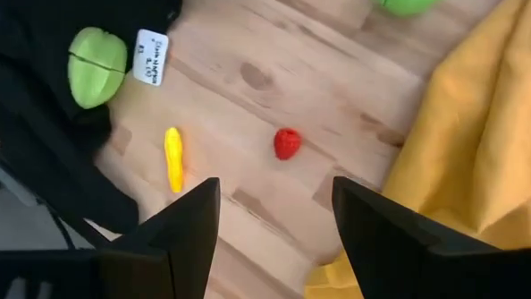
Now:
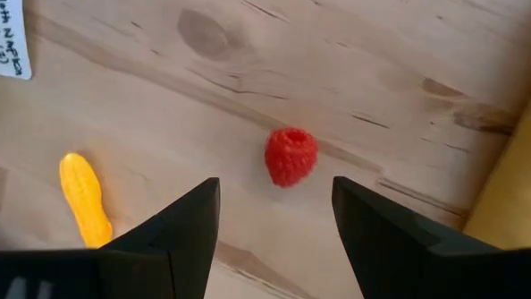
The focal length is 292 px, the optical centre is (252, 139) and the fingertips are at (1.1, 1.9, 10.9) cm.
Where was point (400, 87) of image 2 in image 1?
[348, 115]
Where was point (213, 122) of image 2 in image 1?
[249, 120]
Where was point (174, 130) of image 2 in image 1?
[229, 122]
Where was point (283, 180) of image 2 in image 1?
[281, 156]
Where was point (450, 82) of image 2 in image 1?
[375, 116]
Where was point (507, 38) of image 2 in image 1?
[404, 96]
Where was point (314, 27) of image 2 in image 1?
[308, 80]
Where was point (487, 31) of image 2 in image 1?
[395, 91]
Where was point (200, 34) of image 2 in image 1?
[251, 75]
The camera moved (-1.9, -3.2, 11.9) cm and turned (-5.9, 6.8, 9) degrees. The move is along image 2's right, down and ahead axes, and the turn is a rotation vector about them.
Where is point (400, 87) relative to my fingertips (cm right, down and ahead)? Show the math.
In image 1: (348, 115)
Lens distortion: small
Without the rotation = (348, 115) rotated by (5.9, -6.8, -9) degrees = (305, 74)
Shift in x = 305 - 400 = -95 px
Pixels from centre = 305 - 252 = 53 px
Depth = (focal length * move right - pixels from centre * move ahead) / shift = (292 * (-1.9) - 53 * 11.9) / (-95) = (-554.8 - 630.7) / (-95) = -1185.5 / (-95) = 12.5 cm
Right of the camera = (x - centre x) * depth / focal length = (400 - 252) * 12.5 / 292 = 6.3 cm
Down from the camera = (y - centre y) * depth / focal length = (87 - 139) * 12.5 / 292 = -2.2 cm
Offset = (right, down, depth) - fingertips = (6.3, -2.2, 12.5) - (1.1, 1.9, 10.9) = (5.2, -4.1, 1.6) cm
Is that point where the fingertips would close? no
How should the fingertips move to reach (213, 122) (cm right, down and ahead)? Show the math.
In image 1: (249, 120)
Lens distortion: small
Without the rotation = (249, 120) rotated by (5.9, -6.8, -9) degrees = (209, 93)
Shift in y = 93 - 122 = -29 px
Pixels from centre = 93 - 139 = -46 px
Depth = (focal length * move down - pixels from centre * move ahead) / shift = (292 * (-3.2) - (-46) * 11.9) / (-29) = (-934.4 - (-547.4)) / (-29) = -387 / (-29) = 13.3 cm
Right of the camera = (x - centre x) * depth / focal length = (213 - 252) * 13.3 / 292 = -1.8 cm
Down from the camera = (y - centre y) * depth / focal length = (122 - 139) * 13.3 / 292 = -0.8 cm
Offset = (right, down, depth) - fingertips = (-1.8, -0.8, 13.3) - (1.1, 1.9, 10.9) = (-2.9, -2.7, 2.4) cm
Is that point where the fingertips would close? no
